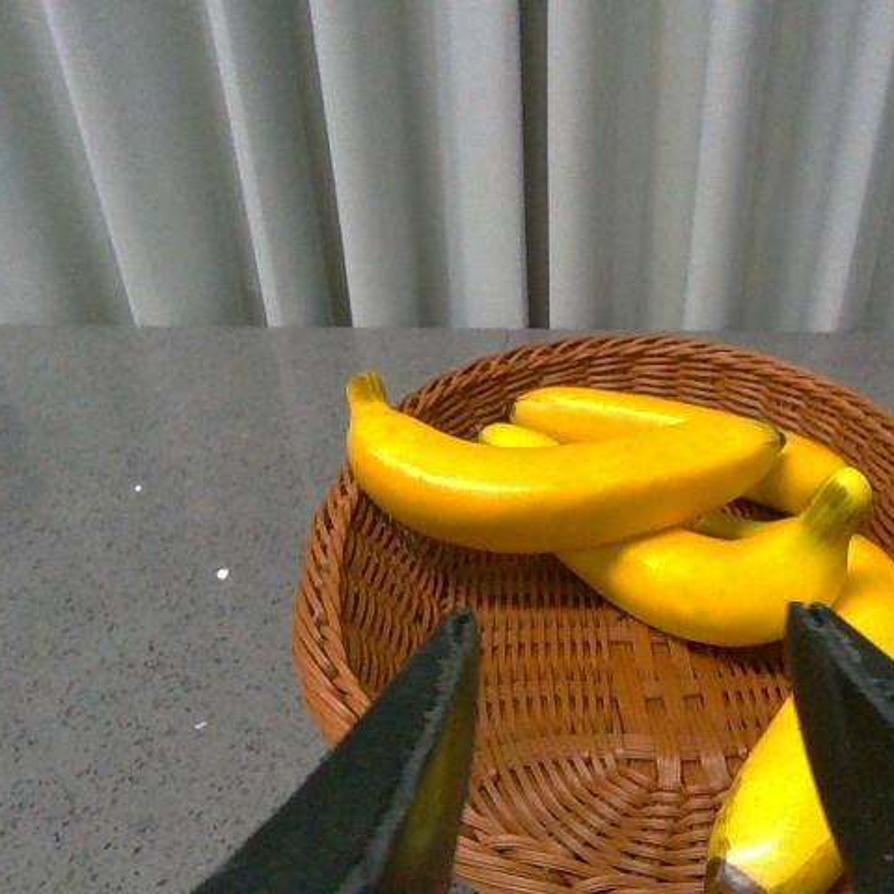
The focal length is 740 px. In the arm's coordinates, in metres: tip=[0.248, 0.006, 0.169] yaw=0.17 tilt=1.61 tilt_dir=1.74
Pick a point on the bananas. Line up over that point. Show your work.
Bananas: at (555, 481)
Going straight down, the gripper lands: below the image
Error right in the image ≈ -0.007 m
Error up in the image ≈ 0.171 m
Image right, in the arm's axes = (cos(yaw), sin(yaw)) = (cos(0.17), sin(0.17)) = (0.986, 0.169)
Image up, in the arm's axes = (-sin(yaw), cos(yaw)) = (-0.169, 0.986)
Move = error right · image right + error up · image up = -0.007 · (0.986, 0.169) + 0.171 · (-0.169, 0.986) = (-0.036, 0.167) m
Target = tip + move = (0.248, 0.006) + (-0.036, 0.167) = (0.212, 0.173) m
Length of the move = √((-0.036)² + 0.167²) = 0.171 m
Already lined up (within 0.02 m)? 0.171 ≥ 0.02, so no
